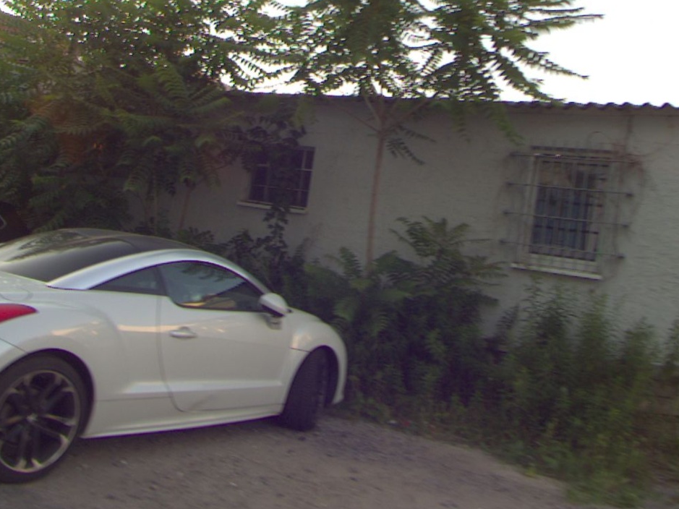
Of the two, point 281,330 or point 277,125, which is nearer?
point 281,330

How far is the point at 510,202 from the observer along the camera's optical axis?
7744 mm

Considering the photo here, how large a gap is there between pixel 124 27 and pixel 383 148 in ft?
11.3

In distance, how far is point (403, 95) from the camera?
7464 mm

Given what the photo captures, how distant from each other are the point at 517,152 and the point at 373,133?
173 centimetres

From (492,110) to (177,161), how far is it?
11.7 feet

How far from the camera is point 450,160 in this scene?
26.4 ft

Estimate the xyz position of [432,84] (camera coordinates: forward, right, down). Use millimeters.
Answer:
(7685, 999, -1762)

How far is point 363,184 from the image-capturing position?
8544 mm

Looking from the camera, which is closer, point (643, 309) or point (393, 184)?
point (643, 309)

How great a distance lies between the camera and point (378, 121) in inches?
306

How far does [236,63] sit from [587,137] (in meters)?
4.09

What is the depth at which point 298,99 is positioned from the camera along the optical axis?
29.2ft

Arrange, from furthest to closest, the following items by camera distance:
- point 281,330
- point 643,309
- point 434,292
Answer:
point 434,292, point 643,309, point 281,330

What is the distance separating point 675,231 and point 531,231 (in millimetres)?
1376

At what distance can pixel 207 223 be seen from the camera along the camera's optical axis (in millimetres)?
9515

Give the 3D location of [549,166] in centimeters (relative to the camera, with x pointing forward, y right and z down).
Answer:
(783, 227, -93)

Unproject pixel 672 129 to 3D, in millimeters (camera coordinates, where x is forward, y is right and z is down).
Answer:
(7088, 3243, -1179)

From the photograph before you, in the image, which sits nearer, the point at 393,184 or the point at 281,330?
the point at 281,330

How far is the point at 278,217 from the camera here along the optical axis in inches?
332

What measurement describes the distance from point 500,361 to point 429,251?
4.34ft

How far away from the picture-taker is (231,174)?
938 centimetres

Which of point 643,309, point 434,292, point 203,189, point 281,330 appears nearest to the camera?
point 281,330
